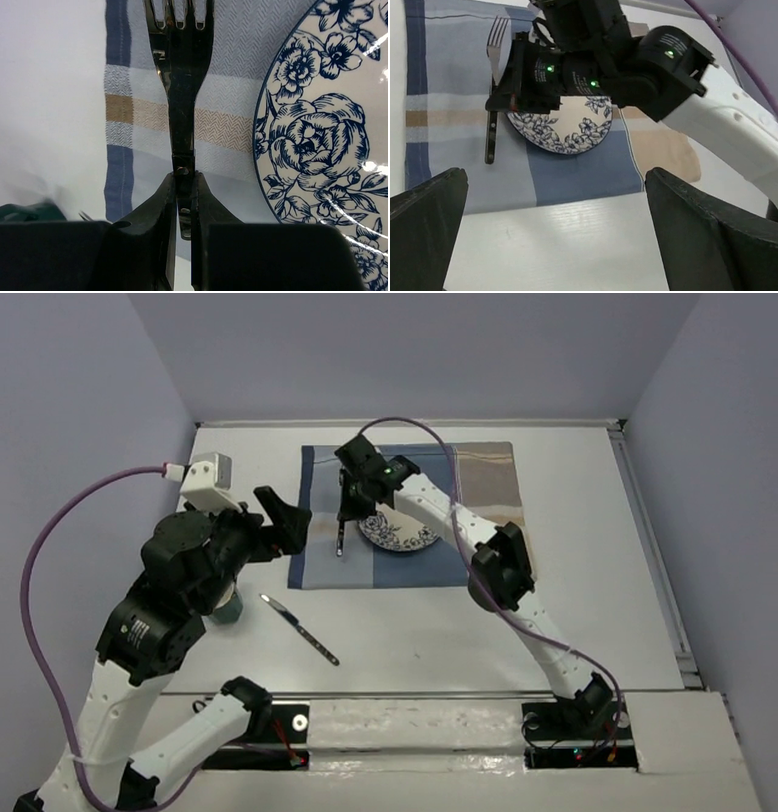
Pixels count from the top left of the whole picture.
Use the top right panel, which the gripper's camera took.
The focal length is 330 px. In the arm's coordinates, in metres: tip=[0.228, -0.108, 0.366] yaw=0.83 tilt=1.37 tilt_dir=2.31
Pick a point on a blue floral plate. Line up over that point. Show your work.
Blue floral plate: at (563, 130)
Going straight down, the gripper lands at: (464, 256)
Error right in the picture ≈ 0.140 m
Error up in the picture ≈ 0.216 m
Picture right, in the arm's axes = (cos(yaw), sin(yaw)) = (cos(0.83), sin(0.83)) = (0.675, 0.738)
Picture up, in the arm's axes = (-sin(yaw), cos(yaw)) = (-0.738, 0.675)
Move = error right * picture right + error up * picture up = 0.140 * (0.675, 0.738) + 0.216 * (-0.738, 0.675) = (-0.065, 0.249) m
Target = tip + move = (0.228, -0.108) + (-0.065, 0.249) = (0.163, 0.141) m
Distance to move = sqrt((-0.065)^2 + 0.249^2) = 0.257 m
Lined up already (within 0.02 m)? 0.257 >= 0.02, so no
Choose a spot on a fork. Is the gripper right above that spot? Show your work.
Fork: at (494, 89)
Going straight down, the gripper lands at: (464, 256)
Error right in the picture ≈ 0.002 m
Error up in the picture ≈ 0.213 m
Picture right, in the arm's axes = (cos(yaw), sin(yaw)) = (cos(0.83), sin(0.83)) = (0.675, 0.738)
Picture up, in the arm's axes = (-sin(yaw), cos(yaw)) = (-0.738, 0.675)
Move = error right * picture right + error up * picture up = 0.002 * (0.675, 0.738) + 0.213 * (-0.738, 0.675) = (-0.156, 0.145) m
Target = tip + move = (0.228, -0.108) + (-0.156, 0.145) = (0.072, 0.037) m
Distance to move = sqrt((-0.156)^2 + 0.145^2) = 0.213 m
Lined up (within 0.02 m)? 0.213 >= 0.02, so no
